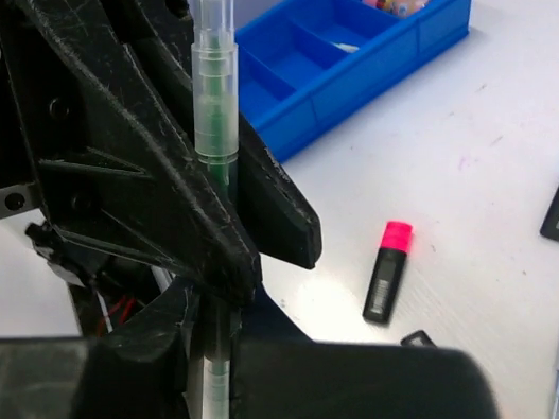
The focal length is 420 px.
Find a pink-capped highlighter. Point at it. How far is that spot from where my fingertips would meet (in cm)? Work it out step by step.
Where the fingertips would meet: pixel (221, 264), depth ≈ 14.9 cm
Pink-capped highlighter: pixel (388, 272), depth ≈ 39.7 cm
Forward = object depth - fingertip depth = 39.7 - 14.9 = 24.8 cm
Right of the fingertips ≈ 15.0 cm
Down from the fingertips ≈ 3.9 cm
Distance = √(forward² + right² + down²) = √(24.8² + 15.0² + 3.9²) = 29.2 cm
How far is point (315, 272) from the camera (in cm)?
44.0
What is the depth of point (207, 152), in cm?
9.9
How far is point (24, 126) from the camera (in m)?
0.118
